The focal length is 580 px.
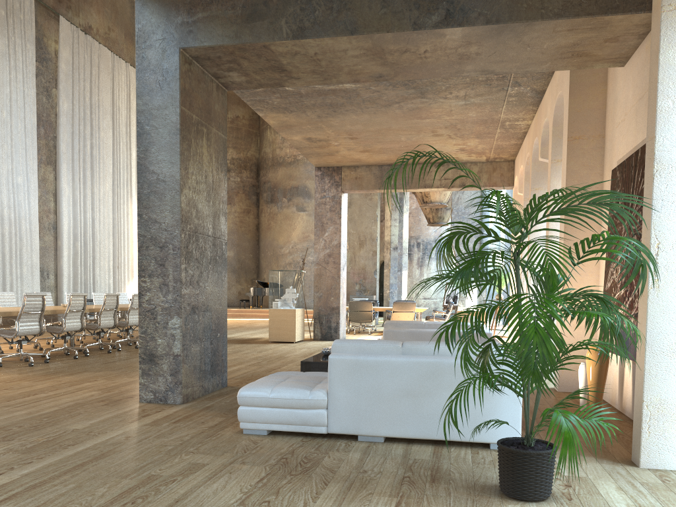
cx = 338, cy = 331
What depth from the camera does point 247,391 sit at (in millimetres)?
4309

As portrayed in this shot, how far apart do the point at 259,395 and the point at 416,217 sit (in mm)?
22494

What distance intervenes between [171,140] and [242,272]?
23296mm

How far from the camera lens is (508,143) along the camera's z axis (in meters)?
10.7

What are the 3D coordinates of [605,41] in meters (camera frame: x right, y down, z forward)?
(2.30, -2.51, 5.00)

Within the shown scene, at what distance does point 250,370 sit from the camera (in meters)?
7.96

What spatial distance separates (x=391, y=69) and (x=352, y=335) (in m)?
9.66

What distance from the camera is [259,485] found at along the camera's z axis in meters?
3.20

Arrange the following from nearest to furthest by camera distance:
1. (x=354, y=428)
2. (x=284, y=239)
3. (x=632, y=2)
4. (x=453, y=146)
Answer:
1. (x=354, y=428)
2. (x=632, y=2)
3. (x=453, y=146)
4. (x=284, y=239)

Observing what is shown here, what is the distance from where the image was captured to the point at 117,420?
477 cm

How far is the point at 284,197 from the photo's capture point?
26.9 meters

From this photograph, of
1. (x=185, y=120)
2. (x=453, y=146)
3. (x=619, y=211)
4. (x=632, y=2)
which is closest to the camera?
(x=619, y=211)

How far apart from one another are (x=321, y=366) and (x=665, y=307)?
3217mm

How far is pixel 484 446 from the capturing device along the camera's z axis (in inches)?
161

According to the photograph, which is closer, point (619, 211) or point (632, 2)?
point (619, 211)

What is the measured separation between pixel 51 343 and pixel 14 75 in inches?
319

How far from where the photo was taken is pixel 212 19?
17.0 ft

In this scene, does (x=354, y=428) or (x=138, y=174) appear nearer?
(x=354, y=428)

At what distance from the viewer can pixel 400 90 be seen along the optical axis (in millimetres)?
7937

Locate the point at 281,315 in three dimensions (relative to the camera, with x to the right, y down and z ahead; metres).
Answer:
(-1.19, -0.35, 12.27)

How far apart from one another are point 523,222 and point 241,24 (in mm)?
3629

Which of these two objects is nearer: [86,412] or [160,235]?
[86,412]

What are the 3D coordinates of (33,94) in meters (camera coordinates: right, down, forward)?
(-7.98, -6.21, 15.19)
